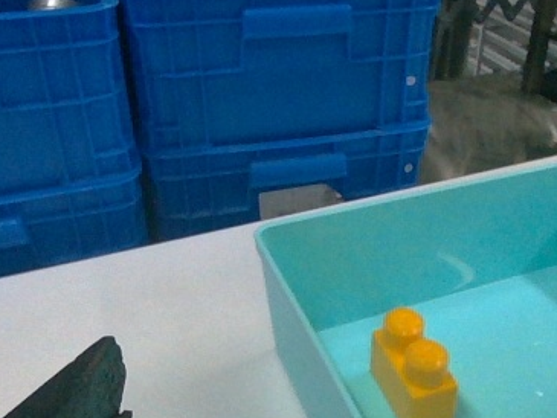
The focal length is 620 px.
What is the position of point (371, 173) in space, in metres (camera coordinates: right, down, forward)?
(0.104, -0.040, 0.685)

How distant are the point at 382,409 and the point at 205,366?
0.416ft

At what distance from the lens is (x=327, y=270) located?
0.43 metres

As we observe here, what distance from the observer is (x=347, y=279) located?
0.44m

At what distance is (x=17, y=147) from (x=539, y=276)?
45.3 cm

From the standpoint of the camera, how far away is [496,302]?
0.47 meters

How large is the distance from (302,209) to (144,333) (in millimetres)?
270

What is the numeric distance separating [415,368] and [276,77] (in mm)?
351

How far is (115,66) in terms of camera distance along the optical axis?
1.808 feet

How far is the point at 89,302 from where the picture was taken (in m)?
0.51

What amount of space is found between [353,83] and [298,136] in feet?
0.26

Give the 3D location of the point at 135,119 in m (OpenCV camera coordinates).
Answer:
(-0.141, -0.089, 0.626)

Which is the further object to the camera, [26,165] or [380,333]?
[26,165]

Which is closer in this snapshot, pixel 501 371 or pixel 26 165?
pixel 501 371

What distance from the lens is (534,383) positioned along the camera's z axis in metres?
0.40

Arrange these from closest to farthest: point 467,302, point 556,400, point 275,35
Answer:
point 556,400, point 467,302, point 275,35

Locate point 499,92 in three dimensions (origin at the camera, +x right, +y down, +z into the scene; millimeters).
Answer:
(592, -314, 1611)

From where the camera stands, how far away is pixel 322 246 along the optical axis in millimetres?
423

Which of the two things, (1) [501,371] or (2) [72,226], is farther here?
(2) [72,226]

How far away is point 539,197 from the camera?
47.1cm

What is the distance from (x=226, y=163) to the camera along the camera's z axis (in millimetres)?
640

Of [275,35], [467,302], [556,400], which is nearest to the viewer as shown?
[556,400]

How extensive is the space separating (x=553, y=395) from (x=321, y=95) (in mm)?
365
